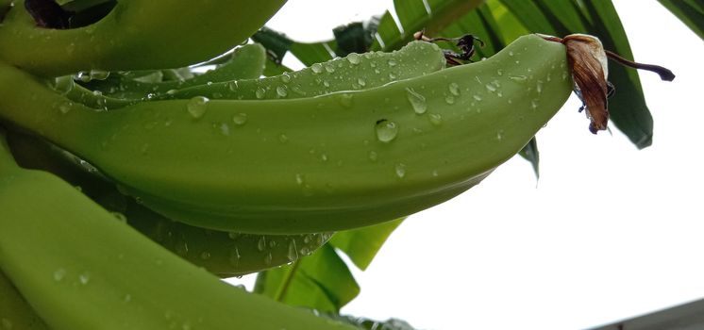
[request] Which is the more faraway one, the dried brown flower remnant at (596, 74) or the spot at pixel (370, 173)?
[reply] The dried brown flower remnant at (596, 74)
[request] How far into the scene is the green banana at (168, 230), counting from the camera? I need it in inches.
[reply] 13.0 inches
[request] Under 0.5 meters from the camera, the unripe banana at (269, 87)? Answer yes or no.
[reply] Yes
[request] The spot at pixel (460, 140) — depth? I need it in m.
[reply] 0.290 meters
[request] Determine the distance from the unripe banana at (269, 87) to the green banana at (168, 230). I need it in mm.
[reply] 58 millimeters
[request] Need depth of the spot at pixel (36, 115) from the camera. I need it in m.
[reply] 0.309 meters
